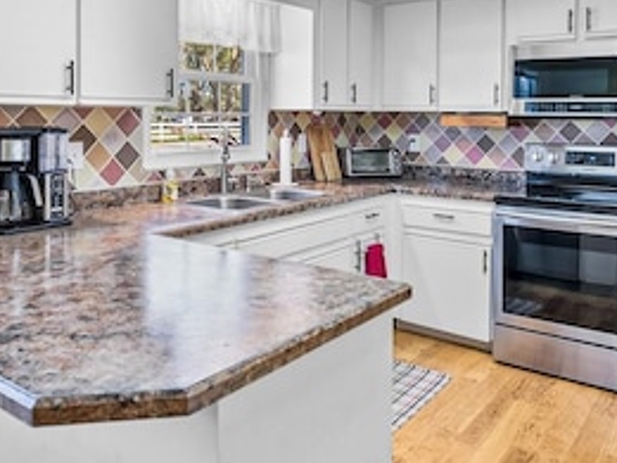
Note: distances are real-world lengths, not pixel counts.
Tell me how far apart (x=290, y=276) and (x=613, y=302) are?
2.06 meters

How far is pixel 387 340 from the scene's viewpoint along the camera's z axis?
60.3 inches

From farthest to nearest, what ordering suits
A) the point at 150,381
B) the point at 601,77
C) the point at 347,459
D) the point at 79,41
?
the point at 601,77, the point at 79,41, the point at 347,459, the point at 150,381

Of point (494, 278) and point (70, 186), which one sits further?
point (494, 278)

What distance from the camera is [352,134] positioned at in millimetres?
4377

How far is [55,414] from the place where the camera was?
945 millimetres

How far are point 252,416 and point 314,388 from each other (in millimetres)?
187

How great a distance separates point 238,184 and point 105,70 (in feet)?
3.97

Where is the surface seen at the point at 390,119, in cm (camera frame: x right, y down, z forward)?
(60, -83, 435)

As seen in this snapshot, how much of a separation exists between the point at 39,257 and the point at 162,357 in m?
0.97

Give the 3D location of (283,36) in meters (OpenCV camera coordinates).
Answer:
(-0.14, -1.16, 3.48)

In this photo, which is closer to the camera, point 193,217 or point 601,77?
point 193,217

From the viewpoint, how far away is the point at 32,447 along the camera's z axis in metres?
1.45

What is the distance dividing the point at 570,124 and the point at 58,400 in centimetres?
340

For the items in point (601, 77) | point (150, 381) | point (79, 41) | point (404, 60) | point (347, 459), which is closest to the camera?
point (150, 381)

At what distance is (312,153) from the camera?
3955 mm

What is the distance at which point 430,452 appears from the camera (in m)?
2.56

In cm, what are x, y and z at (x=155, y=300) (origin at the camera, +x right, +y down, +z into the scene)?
(-34, 14, 143)

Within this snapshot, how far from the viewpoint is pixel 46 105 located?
2.30m

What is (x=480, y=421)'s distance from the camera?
9.17ft

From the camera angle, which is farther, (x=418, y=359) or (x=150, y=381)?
(x=418, y=359)

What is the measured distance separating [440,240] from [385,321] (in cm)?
214

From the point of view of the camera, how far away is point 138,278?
1.62 meters
